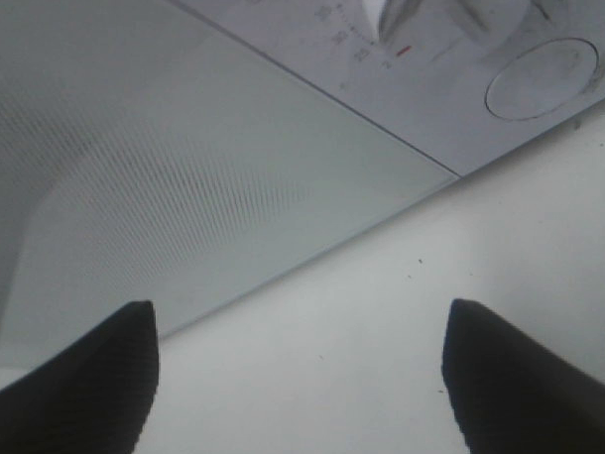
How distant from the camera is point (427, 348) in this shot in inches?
8.73

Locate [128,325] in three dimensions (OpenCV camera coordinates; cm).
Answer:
(-3.6, 2.0, 10.2)

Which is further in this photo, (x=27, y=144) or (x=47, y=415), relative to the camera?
(x=27, y=144)

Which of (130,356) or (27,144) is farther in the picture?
(27,144)

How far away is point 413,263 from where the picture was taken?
0.24m

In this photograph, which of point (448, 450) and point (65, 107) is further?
point (448, 450)

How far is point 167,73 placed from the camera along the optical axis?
0.14 meters

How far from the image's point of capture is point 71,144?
16.2 cm

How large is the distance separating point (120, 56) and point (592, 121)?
175 mm

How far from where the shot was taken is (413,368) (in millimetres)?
224

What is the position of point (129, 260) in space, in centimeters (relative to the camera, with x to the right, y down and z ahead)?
(-8.1, 1.6, 23.4)

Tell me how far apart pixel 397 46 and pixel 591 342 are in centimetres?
12.7

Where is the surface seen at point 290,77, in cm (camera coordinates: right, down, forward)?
(-0.4, -4.5, 14.8)

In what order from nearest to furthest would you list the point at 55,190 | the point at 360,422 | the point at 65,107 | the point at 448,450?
the point at 65,107 → the point at 55,190 → the point at 448,450 → the point at 360,422

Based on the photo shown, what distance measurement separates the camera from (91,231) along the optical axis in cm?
20.9

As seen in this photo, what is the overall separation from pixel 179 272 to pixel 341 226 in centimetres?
8.6

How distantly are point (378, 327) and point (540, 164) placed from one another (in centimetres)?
10.4

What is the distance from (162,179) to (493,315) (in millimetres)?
127

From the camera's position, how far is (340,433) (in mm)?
243

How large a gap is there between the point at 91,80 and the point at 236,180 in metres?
0.07

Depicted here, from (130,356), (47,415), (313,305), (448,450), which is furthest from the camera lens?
(313,305)

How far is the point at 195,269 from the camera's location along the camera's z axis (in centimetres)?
25.1

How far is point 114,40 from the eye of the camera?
0.13 meters
